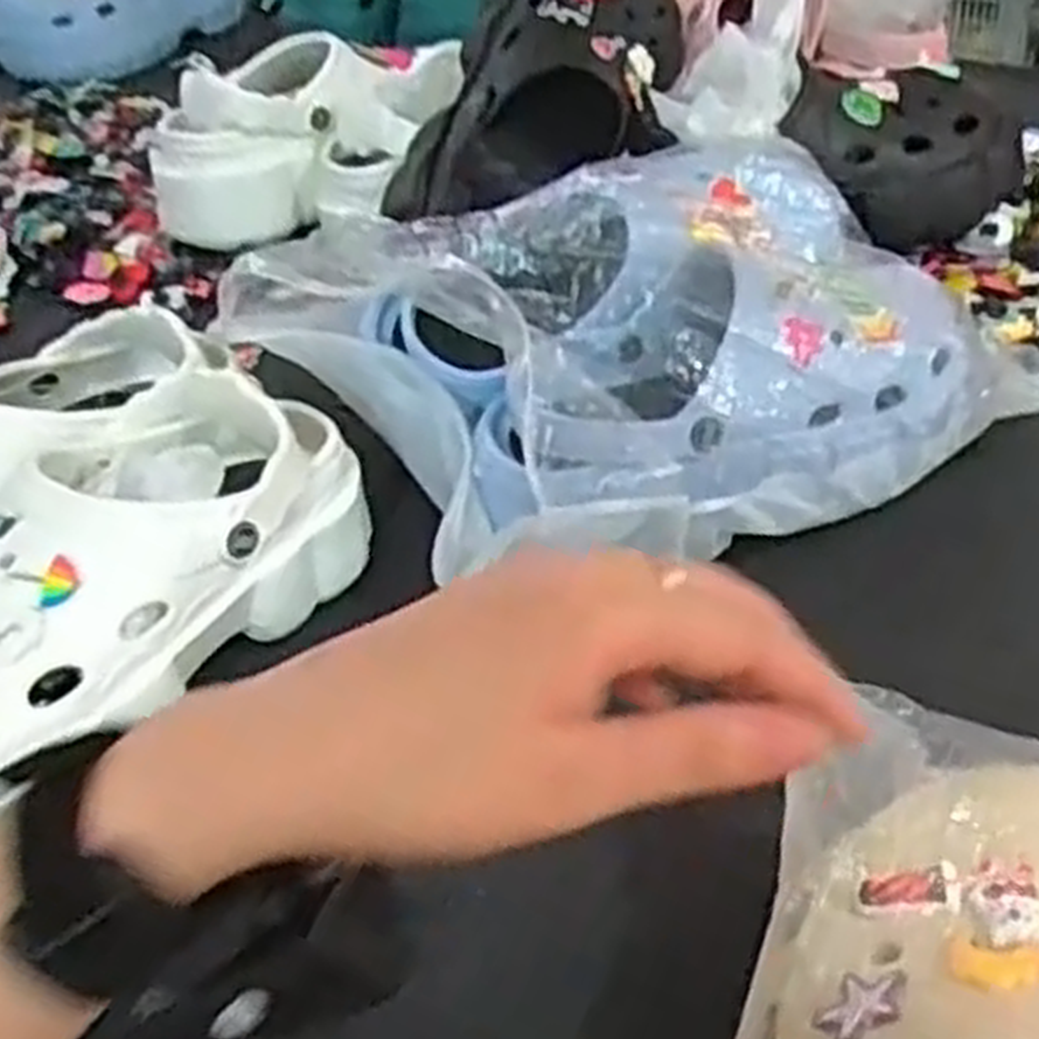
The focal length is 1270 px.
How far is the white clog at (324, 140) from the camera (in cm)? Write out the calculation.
Edges: (148, 158), (462, 75)
Physical size ≈ 22.2 cm
Size in the image = √((462 − 148)² + (158 − 75)²) = 325 px
Distance from the camera = focal length × physical size ÷ size in the image = 1270 × 22.2 ÷ 325 = 86.8 cm
